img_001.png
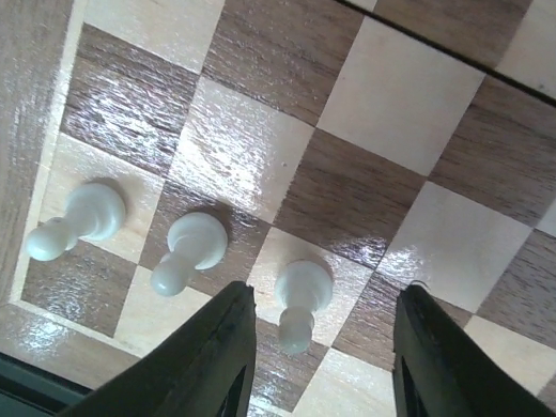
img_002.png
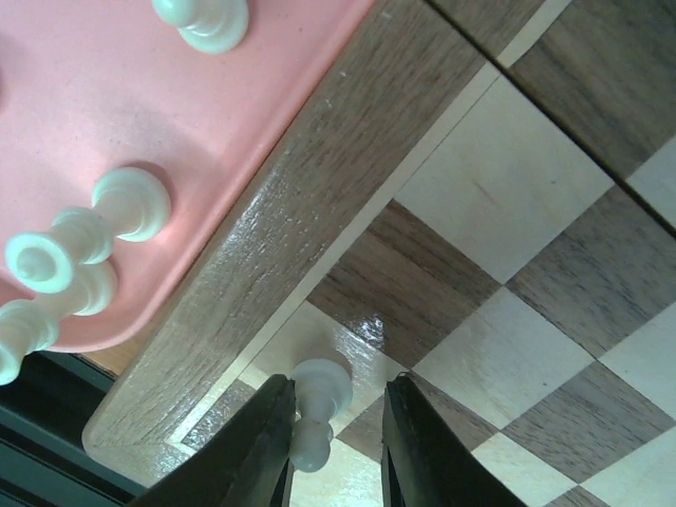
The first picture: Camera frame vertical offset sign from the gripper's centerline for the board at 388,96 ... up
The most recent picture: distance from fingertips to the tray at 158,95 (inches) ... 3
